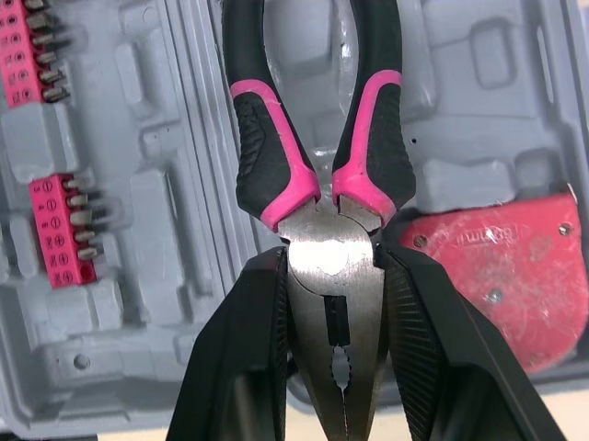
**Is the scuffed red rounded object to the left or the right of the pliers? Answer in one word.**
Right

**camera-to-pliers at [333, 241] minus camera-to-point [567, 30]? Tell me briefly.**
Looks like -3.4 cm.

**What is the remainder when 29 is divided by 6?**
Five

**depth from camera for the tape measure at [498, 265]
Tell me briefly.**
It's 12.1 cm away.

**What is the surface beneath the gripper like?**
It is a grey plastic case with moulded compartments.

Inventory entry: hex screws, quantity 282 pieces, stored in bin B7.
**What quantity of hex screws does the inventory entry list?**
The entry lists 282 pieces of hex screws.

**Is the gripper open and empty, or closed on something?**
Closed on something

